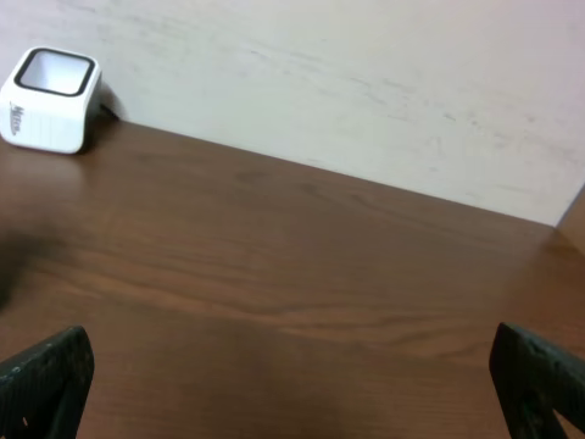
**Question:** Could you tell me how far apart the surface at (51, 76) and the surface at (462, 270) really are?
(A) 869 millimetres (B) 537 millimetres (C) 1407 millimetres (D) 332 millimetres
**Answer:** B

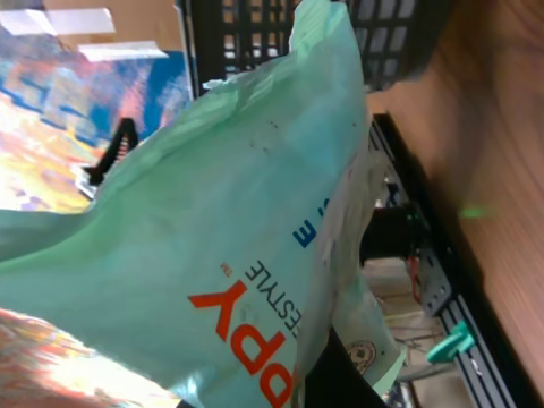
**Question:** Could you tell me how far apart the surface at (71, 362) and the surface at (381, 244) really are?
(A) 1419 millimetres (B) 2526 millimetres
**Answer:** B

